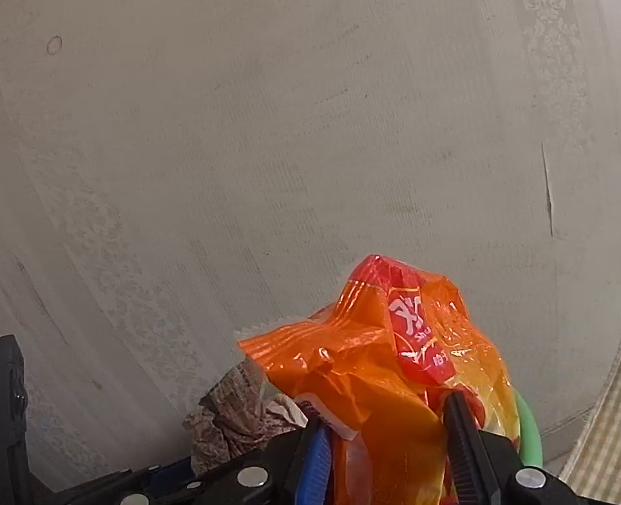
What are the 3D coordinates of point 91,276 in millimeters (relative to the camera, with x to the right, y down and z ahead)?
(-244, 17, 390)

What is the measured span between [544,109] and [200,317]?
17.28 inches

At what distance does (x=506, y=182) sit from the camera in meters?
0.388

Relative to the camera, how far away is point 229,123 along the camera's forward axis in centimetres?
34.8

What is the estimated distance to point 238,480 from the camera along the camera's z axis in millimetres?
71

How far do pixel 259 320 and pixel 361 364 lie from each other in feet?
1.099

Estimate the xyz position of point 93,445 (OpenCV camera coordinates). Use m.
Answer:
(-0.345, 0.268, 0.481)

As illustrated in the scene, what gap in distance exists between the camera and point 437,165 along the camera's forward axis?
0.378 m

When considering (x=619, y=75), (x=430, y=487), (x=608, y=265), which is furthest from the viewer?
(x=608, y=265)

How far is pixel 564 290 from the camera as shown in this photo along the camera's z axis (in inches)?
17.65

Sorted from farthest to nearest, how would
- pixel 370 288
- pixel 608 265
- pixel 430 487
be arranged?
1. pixel 608 265
2. pixel 370 288
3. pixel 430 487

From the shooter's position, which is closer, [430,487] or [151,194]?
[430,487]

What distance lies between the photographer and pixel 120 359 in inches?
17.00

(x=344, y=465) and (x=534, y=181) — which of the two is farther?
(x=534, y=181)

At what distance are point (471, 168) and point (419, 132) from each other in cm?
6.9

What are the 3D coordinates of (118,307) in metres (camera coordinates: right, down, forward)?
(-0.218, 0.054, 0.407)

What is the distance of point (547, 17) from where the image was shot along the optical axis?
31.6 centimetres

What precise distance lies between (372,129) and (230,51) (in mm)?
154

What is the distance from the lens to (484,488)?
61 millimetres

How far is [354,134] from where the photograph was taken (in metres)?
0.361

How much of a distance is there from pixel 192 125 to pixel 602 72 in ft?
1.484

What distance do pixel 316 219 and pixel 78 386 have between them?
381 millimetres

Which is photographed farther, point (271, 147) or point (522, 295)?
point (522, 295)
